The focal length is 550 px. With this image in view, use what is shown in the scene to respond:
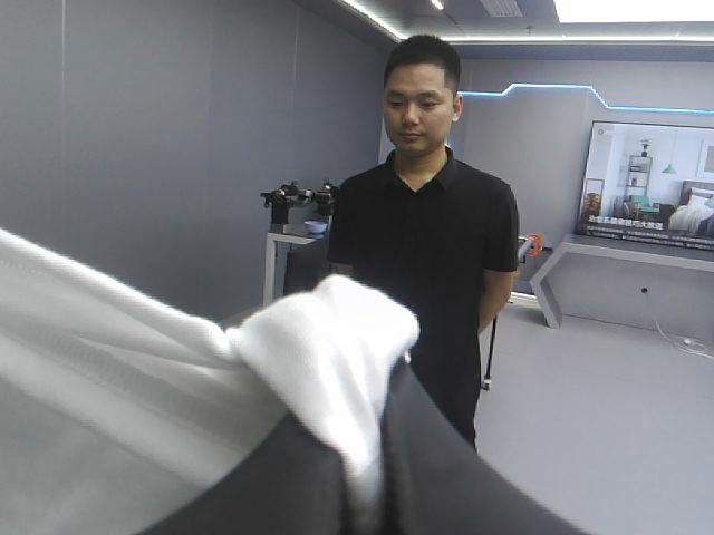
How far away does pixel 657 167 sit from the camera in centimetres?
484.8

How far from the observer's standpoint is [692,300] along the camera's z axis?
15.081ft

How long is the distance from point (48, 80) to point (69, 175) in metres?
0.395

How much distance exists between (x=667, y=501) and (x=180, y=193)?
274.8 cm

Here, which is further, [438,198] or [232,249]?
[232,249]

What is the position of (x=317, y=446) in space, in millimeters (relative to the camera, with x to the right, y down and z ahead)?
(-6, 30, 80)

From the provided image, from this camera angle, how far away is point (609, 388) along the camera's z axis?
3528 mm

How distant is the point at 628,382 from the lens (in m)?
3.650

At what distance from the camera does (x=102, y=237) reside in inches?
102.53

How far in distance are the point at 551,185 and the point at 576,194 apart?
0.239 m

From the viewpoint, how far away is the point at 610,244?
16.570 ft

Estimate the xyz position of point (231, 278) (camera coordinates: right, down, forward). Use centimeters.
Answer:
(-80.5, 23.7, 357.3)

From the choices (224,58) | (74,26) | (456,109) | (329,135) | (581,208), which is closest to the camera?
(456,109)

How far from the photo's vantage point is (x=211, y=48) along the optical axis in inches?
117.88

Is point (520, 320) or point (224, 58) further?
point (520, 320)

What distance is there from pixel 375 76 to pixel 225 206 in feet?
7.014

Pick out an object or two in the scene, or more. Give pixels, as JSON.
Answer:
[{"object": "T-shirt", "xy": [113, 369]}]

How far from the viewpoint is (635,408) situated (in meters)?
3.282
